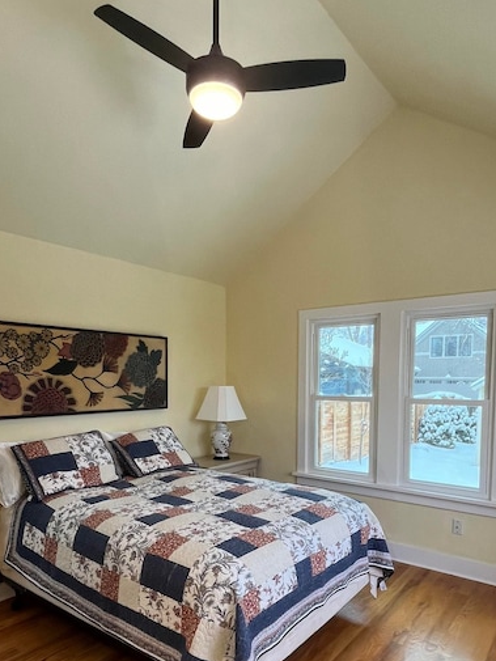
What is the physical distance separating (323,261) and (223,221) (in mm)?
900

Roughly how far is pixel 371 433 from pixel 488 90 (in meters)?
2.31

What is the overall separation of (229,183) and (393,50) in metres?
1.30

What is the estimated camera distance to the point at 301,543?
6.56 feet

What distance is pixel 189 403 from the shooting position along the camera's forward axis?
417 centimetres

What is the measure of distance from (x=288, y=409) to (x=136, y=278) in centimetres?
174

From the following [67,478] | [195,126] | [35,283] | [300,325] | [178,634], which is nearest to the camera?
[178,634]

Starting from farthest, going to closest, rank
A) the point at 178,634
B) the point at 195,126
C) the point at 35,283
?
the point at 35,283, the point at 195,126, the point at 178,634

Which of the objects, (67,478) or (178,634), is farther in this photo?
(67,478)

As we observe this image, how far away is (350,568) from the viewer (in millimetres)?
2238

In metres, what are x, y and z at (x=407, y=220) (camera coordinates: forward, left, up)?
(3.53, -1.19, 0.77)

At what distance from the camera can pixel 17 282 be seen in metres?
3.09

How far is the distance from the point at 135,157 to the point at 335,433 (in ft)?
8.42

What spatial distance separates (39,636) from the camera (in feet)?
7.46

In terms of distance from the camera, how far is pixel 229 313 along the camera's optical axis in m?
4.61

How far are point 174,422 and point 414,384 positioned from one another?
2.09 meters

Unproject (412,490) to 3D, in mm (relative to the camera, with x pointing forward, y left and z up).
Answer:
(3261, -1271, -1250)

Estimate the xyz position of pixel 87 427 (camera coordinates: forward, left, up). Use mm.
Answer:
(3379, 1234, -773)

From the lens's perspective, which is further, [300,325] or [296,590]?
[300,325]

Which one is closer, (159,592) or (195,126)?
(159,592)

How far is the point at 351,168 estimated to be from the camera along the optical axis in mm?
3863

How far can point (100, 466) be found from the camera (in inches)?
114

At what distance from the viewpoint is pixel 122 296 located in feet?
12.2
